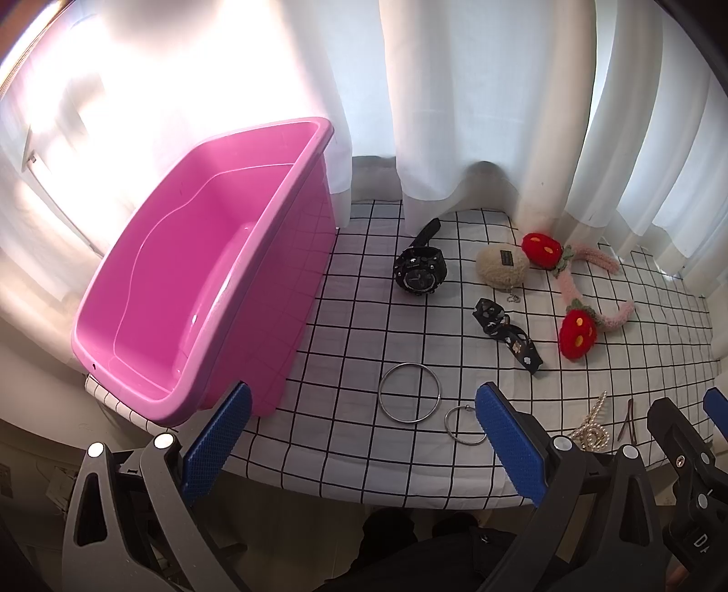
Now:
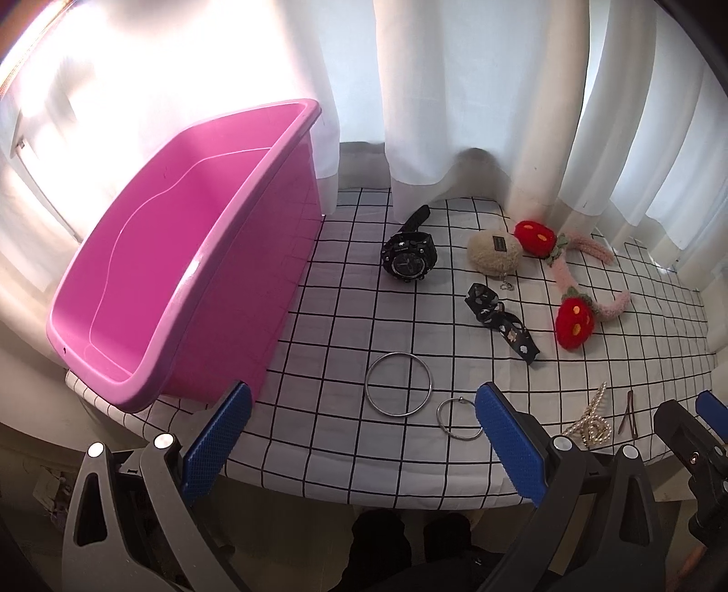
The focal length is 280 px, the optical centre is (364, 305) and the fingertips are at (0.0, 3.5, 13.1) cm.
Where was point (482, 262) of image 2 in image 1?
[489, 276]
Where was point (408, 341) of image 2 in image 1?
[419, 352]
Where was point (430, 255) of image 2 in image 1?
[440, 271]
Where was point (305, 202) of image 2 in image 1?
[319, 215]
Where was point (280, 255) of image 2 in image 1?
[297, 270]
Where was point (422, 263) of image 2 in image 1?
[433, 278]
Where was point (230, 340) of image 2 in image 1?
[254, 355]
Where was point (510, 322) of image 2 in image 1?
[515, 334]
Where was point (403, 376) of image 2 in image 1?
[414, 385]
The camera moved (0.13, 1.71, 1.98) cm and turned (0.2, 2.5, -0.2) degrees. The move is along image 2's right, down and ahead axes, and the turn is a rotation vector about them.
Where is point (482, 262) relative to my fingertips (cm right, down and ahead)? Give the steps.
In image 1: (489, 276)
Lens distortion: small
With the camera's turn undone = (489, 276) rotated by (-0.2, -2.5, 0.2) degrees = (475, 278)
Disparity in y = 278 - 262 = 16 px
Pixels from centre = 278 - 305 = -27 px
Depth = (focal length * move down - pixels from centre * move ahead) / disparity = (280 * 1.71 - (-27) * 1.98) / 16 = (478.8 - (-53.46)) / 16 = 532.26 / 16 = 33.3 cm
Right of the camera ~ 14.9 cm
Down from the camera ~ -5.5 cm
Offset = (right, down, depth) - fingertips = (14.9, -5.5, 33.3) - (0.0, 3.5, 13.1) = (14.9, -9.0, 20.2) cm
Between the fingers? no
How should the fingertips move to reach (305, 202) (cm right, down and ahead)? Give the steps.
In image 1: (319, 215)
Lens distortion: too large to triangulate
Depth ~ 31.9 cm
Right of the camera ~ -7.2 cm
Down from the camera ~ -12.5 cm
Offset = (right, down, depth) - fingertips = (-7.2, -12.5, 31.9) - (0.0, 3.5, 13.1) = (-7.2, -16.0, 18.8) cm
Between the fingers? no
